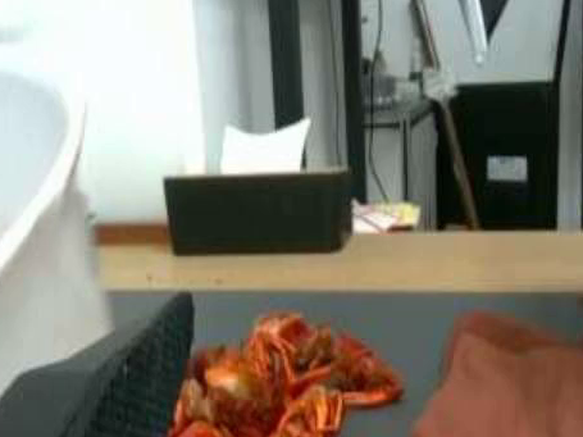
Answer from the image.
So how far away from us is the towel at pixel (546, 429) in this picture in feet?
1.1 feet
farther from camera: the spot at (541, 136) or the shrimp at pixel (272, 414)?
The spot at (541, 136)
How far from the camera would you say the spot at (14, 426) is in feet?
0.3 feet
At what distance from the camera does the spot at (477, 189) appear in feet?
9.3 feet
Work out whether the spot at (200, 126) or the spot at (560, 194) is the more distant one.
The spot at (560, 194)
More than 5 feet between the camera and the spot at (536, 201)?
Yep
